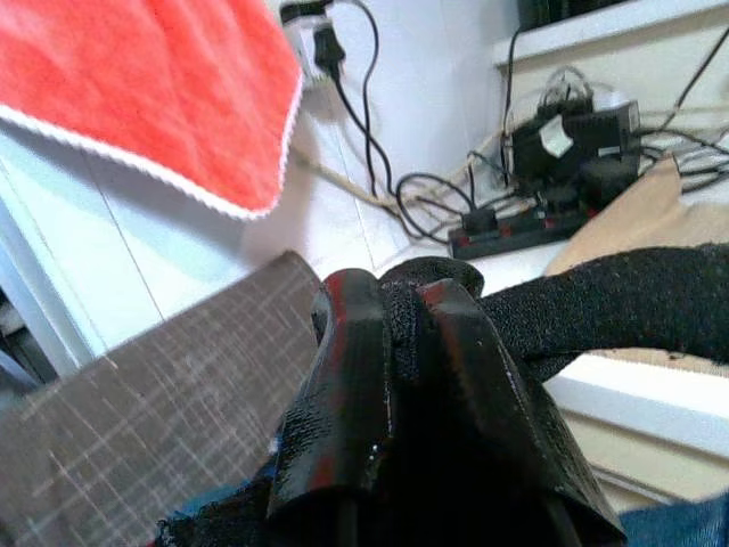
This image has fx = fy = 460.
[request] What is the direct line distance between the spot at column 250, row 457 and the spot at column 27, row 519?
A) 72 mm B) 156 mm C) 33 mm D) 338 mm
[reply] B) 156 mm
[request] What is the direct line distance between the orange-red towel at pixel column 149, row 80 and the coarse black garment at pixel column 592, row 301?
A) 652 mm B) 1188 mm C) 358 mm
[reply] C) 358 mm
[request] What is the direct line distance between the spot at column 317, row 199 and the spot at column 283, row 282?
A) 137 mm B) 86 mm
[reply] A) 137 mm
